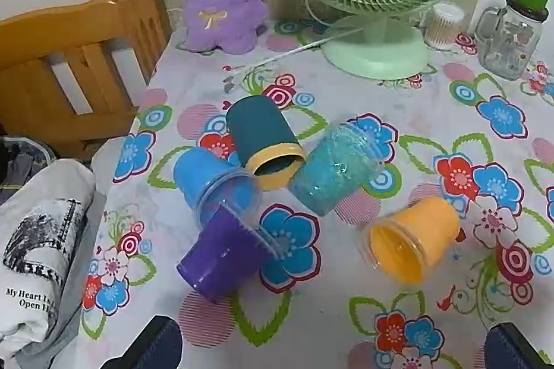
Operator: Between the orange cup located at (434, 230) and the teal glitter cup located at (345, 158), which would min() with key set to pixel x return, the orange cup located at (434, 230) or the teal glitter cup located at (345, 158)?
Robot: The teal glitter cup.
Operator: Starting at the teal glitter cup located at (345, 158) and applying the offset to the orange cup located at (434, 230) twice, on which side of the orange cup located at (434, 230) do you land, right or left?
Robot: Right.
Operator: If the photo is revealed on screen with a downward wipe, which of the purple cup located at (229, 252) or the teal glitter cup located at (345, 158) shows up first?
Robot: The teal glitter cup.
